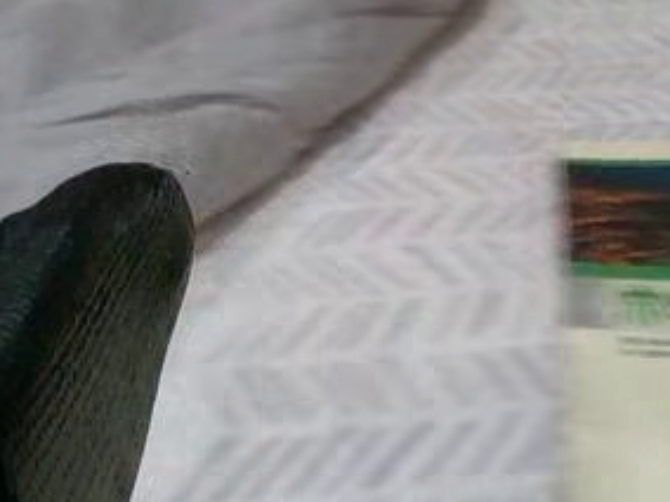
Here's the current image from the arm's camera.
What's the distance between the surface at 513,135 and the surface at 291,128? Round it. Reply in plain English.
Close to 13 centimetres.
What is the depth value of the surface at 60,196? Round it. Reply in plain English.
9 centimetres.
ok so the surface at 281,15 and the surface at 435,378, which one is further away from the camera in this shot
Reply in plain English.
It's the surface at 281,15.
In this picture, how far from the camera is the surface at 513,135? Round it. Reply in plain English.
Maybe 56 centimetres.
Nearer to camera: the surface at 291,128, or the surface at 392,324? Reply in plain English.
The surface at 392,324 is closest.
